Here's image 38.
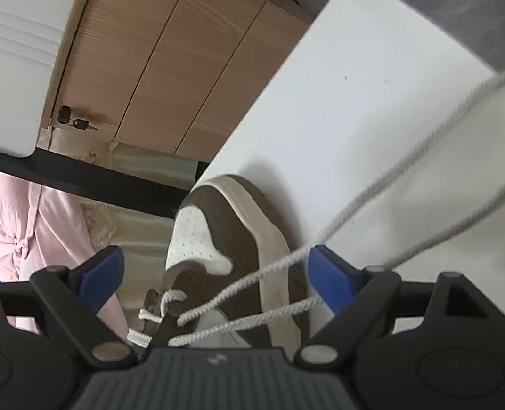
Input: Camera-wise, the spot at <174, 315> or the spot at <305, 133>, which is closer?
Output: the spot at <174, 315>
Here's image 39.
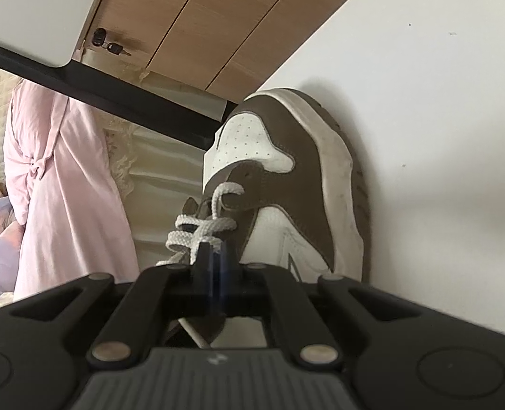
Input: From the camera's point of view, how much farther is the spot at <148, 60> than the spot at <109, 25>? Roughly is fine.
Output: 95mm
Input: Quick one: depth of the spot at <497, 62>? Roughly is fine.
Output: 145mm
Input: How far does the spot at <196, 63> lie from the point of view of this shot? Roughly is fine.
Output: 678mm
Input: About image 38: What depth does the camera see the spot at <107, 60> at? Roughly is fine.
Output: 553mm
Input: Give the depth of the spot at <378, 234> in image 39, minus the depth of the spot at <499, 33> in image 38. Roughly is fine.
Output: -257mm
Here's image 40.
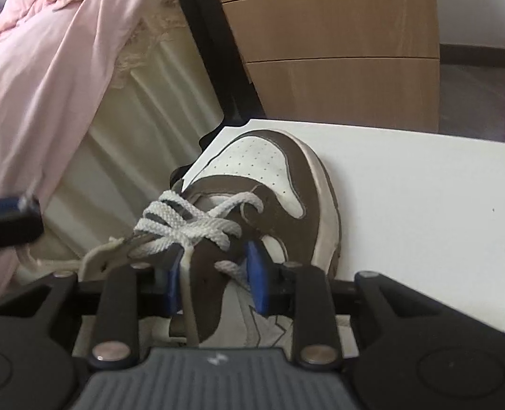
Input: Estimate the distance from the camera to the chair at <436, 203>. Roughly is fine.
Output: 234mm
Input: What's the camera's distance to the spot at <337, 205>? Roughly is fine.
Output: 245mm
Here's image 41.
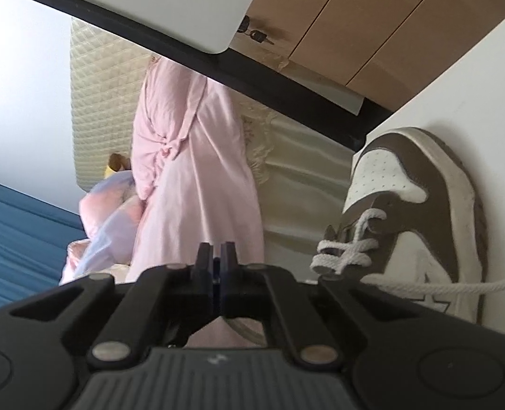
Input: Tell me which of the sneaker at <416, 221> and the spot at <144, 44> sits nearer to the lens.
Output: the sneaker at <416, 221>
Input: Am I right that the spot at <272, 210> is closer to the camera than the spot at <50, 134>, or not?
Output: yes
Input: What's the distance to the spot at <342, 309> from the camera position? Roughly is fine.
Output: 77mm
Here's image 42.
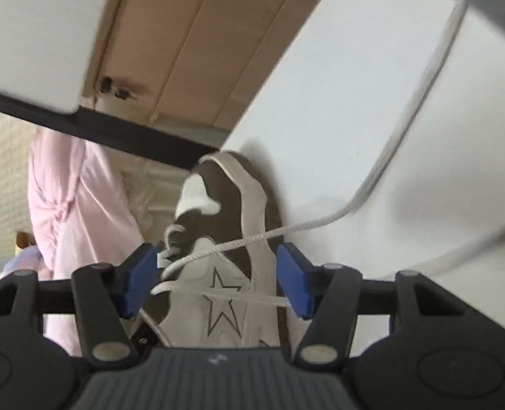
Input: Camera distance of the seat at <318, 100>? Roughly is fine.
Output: 269mm
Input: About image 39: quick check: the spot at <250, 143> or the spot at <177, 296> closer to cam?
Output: the spot at <177, 296>
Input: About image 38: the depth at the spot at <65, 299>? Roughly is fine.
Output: 71mm
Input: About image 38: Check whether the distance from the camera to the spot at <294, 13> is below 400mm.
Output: no
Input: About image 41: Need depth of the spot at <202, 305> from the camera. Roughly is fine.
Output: 87mm
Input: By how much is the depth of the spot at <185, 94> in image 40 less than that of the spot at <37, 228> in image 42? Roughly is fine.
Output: 188mm
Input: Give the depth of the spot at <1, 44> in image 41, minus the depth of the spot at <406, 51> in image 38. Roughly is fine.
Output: 1046mm
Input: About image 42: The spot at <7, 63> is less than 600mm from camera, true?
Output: yes
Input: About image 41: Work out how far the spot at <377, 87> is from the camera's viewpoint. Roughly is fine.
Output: 713mm
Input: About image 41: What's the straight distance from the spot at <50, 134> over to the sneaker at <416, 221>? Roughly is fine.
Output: 2183mm
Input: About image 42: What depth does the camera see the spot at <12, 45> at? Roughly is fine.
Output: 280mm
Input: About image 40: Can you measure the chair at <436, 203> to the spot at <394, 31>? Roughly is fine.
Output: 421mm
